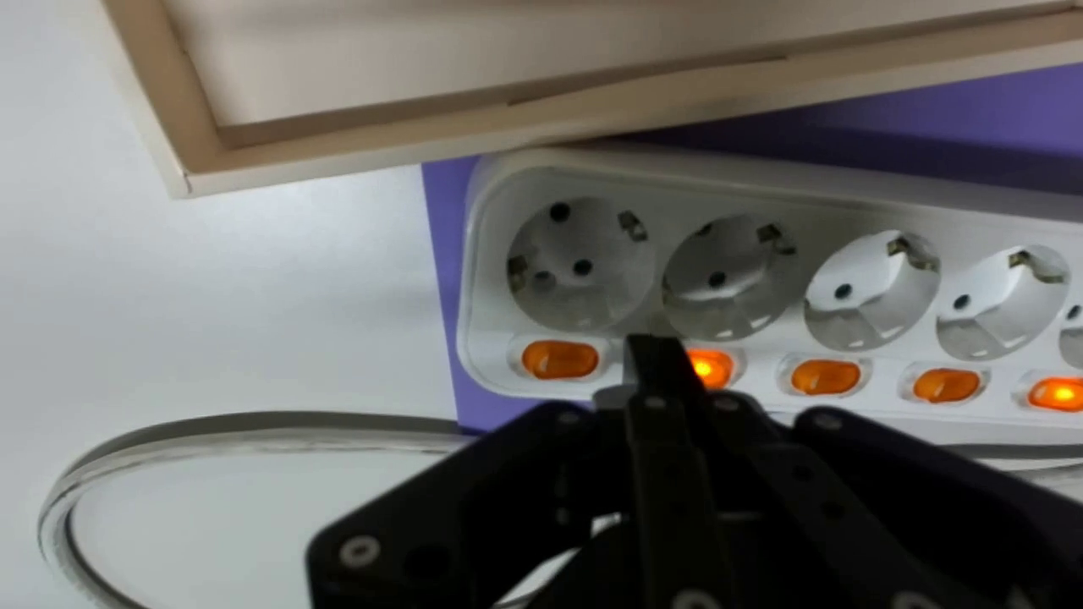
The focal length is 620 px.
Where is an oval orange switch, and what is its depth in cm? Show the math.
Position in the image: (554, 358)
Opposite edges: (521, 359), (598, 359)
Span in the image = 598 - 521 = 77 px
Real span ≈ 2.2 cm
Distance = focal length · real span / span in the image = 620 · 2.2 / 77 = 17.7 cm
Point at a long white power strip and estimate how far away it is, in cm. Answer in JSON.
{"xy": [889, 276], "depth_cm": 18.9}
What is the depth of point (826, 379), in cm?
19.1
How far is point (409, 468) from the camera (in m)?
0.241
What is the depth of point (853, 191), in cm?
16.1
